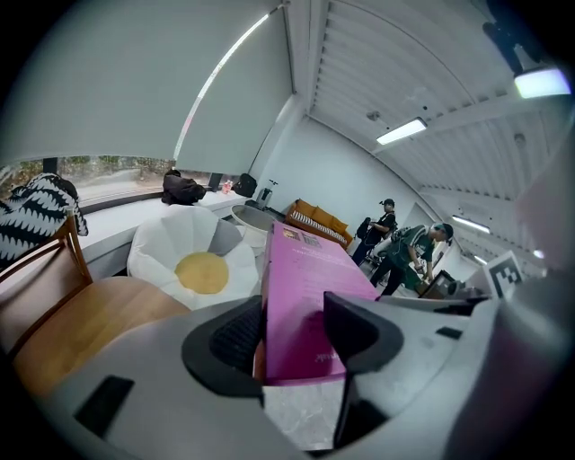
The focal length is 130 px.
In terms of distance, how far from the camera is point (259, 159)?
236.2 cm

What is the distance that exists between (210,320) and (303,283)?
0.283 ft

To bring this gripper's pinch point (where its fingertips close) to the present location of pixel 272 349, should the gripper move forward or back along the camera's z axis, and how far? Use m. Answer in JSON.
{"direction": "back", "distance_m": 0.035}

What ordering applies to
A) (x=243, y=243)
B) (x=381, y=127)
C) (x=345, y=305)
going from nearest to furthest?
(x=345, y=305) < (x=243, y=243) < (x=381, y=127)

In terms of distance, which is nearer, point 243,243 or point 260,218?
point 243,243

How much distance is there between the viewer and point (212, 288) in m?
0.72

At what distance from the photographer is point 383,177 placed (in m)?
3.13

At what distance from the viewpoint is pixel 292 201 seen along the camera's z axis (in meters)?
3.49

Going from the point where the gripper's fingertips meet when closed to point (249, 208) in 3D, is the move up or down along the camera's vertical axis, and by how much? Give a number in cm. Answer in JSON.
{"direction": "up", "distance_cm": 31.0}

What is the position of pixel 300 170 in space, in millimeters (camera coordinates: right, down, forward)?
(293, -1480, 3240)

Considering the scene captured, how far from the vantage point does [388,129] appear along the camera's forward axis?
195.0cm

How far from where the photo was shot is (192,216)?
87.8 cm

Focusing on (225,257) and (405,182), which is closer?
(225,257)

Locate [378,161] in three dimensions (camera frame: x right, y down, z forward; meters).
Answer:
(2.401, -1.814, 3.015)

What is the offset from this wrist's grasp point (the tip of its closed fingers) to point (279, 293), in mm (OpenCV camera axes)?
(-16, 3, 2)

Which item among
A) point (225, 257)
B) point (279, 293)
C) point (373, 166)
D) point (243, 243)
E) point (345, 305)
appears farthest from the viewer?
point (373, 166)

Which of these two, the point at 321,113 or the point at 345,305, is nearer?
the point at 345,305

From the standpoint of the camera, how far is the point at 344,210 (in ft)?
11.39

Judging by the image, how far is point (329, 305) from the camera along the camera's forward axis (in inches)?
3.80

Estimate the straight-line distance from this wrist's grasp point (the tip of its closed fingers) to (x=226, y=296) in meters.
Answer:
0.82

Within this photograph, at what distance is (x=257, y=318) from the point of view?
0.09 meters

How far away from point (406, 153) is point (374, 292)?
369.2 cm

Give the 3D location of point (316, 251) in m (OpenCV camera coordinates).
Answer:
(0.037, 0.030, 0.178)

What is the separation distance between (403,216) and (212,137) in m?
4.84

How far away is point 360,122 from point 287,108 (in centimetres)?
159.6

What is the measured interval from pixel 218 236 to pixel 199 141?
854mm

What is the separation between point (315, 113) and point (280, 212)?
2728 mm
